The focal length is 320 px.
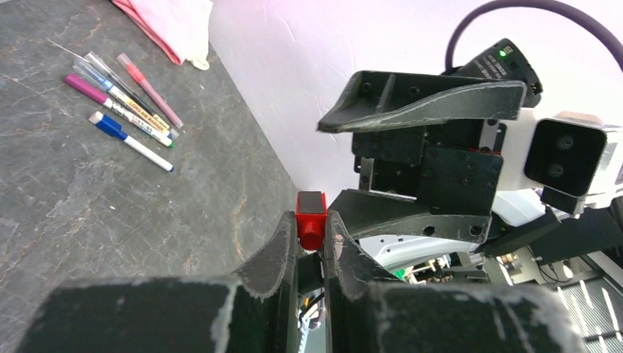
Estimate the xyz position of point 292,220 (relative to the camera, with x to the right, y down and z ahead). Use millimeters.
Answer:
(-9, 17, 125)

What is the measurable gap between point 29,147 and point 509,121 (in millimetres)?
388

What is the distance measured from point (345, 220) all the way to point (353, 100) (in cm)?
7.3

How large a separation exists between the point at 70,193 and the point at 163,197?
4.24 inches

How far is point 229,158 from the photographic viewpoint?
0.57 metres

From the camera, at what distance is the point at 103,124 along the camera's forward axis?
34.8cm

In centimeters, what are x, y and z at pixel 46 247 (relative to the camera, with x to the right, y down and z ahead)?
(-22.2, 5.7, 25.8)

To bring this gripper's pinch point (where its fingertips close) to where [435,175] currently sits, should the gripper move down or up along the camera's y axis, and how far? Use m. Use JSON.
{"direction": "up", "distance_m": 0.020}

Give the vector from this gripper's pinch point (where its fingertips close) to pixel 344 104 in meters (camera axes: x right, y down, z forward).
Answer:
(0.018, -0.060, 0.032)

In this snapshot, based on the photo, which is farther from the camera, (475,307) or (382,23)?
(382,23)

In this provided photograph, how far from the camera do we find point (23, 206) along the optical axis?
0.26 meters

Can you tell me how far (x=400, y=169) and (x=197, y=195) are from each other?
1.038 feet

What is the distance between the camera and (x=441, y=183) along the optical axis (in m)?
0.22

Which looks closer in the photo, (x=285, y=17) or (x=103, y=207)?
(x=103, y=207)

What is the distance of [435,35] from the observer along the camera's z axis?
674 millimetres

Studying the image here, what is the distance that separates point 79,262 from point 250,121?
48.7 cm

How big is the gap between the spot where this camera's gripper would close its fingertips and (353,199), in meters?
0.07

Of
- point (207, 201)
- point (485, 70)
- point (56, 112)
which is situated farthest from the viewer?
point (207, 201)

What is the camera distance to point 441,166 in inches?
8.55

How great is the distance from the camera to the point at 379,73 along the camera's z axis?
20.5cm

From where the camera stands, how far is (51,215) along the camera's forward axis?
10.68 inches

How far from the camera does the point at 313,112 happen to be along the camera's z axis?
76.9 cm

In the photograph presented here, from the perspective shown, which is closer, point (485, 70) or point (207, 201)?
point (485, 70)

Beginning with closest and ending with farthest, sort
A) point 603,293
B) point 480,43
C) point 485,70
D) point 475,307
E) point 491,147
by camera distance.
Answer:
point 475,307
point 491,147
point 485,70
point 480,43
point 603,293

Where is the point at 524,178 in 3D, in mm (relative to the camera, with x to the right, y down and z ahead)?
(144, 1, 218)

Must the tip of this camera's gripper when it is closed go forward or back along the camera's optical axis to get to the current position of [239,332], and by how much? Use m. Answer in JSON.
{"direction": "back", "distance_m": 0.118}

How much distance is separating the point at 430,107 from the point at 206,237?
1.176ft
